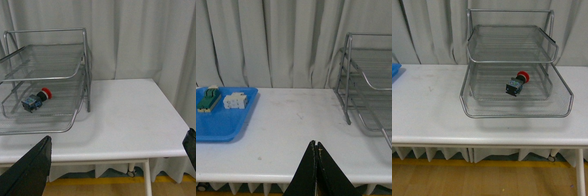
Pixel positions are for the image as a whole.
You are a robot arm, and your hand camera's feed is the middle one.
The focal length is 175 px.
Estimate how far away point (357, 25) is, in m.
0.638
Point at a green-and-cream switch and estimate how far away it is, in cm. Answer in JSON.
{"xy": [209, 99], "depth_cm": 64.3}
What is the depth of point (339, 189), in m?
0.065
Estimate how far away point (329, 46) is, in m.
0.684
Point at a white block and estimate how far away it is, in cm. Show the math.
Pixel: (234, 100)
Edges: (223, 100), (247, 100)
Apparent size = 247 - 223 = 24 px
Real size ≈ 8.5 cm
Distance = focal length · real size / apparent size = 175 · 8.5 / 24 = 62.0 cm
